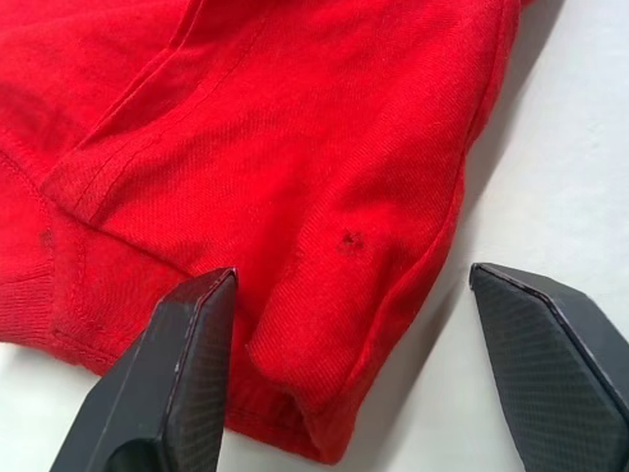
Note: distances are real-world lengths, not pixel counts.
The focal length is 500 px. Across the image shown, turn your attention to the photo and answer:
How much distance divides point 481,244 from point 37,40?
0.431 feet

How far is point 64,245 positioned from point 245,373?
0.175ft

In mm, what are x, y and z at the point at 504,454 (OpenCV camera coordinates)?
(34, 39, 90)

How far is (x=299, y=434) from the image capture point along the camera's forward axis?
88mm

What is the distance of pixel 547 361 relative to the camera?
7.1cm

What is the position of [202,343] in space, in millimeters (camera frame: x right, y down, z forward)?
(-15, 15, 68)

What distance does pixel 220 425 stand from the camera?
0.240 feet

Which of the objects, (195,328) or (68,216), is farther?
(68,216)

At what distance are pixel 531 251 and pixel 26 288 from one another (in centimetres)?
11.0

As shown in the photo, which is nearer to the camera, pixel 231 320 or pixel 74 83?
pixel 231 320

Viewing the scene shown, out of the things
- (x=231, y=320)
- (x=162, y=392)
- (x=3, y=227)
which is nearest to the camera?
(x=162, y=392)

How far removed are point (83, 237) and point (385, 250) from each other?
6.8cm

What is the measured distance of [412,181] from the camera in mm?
93

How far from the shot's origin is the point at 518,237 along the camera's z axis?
10.8cm

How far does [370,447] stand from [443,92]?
0.228ft

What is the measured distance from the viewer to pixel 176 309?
72 mm

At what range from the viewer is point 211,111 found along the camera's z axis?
11.7 centimetres

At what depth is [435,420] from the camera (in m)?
0.096

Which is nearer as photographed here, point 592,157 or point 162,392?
point 162,392

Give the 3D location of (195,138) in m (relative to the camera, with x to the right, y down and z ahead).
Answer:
(-0.027, -0.022, 0.114)

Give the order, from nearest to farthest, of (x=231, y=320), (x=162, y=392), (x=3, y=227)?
(x=162, y=392)
(x=231, y=320)
(x=3, y=227)

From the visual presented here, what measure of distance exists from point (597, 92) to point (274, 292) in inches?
3.58

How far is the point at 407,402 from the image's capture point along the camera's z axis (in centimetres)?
9.9
